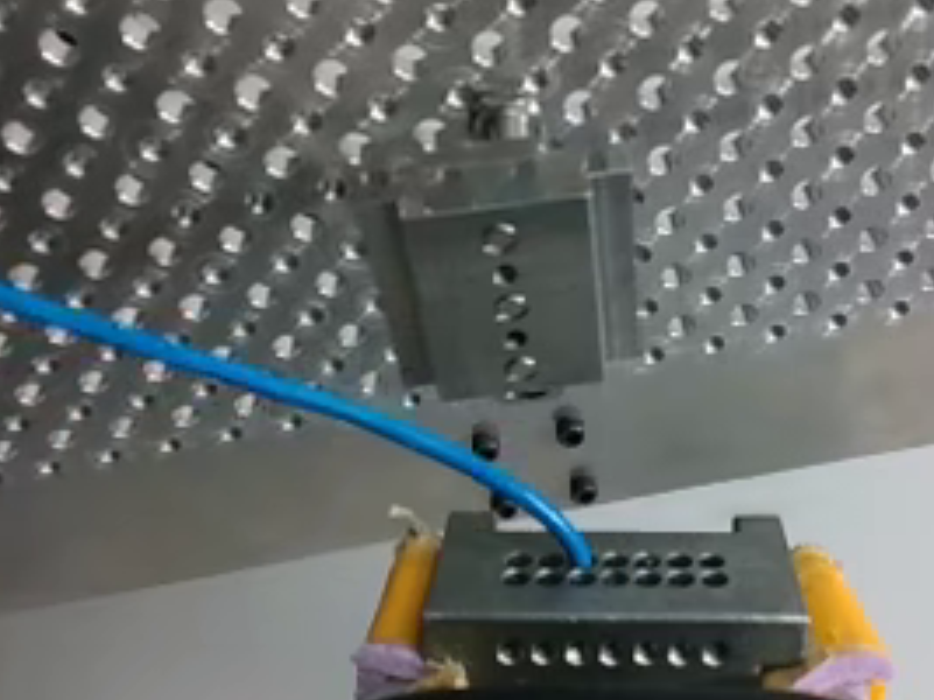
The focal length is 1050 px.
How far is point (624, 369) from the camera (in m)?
0.343
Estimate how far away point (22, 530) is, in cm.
36.4
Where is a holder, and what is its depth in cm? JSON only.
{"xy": [494, 295], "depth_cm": 17.4}
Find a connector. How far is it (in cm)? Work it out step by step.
Location: (610, 614)
Edge pixels: (428, 598), (802, 598)
Size in the image = 802 - 428 = 374 px
Real size ~ 4.0 cm
Distance from the camera = focal length * real size / size in the image = 1050 * 4.0 / 374 = 11.2 cm
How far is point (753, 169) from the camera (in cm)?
29.7
